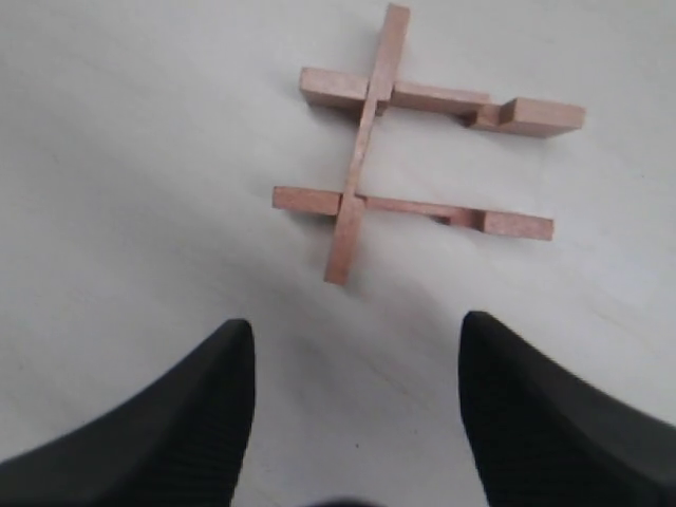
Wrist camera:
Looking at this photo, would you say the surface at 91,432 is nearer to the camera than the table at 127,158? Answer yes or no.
Yes.
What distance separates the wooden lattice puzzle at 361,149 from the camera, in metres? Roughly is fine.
0.14 m.
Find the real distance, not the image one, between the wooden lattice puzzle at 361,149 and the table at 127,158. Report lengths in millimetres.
76 mm.
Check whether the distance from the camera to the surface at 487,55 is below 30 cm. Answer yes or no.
Yes.
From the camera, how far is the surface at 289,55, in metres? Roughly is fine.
0.16 m.
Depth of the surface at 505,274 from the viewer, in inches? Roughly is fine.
6 in.
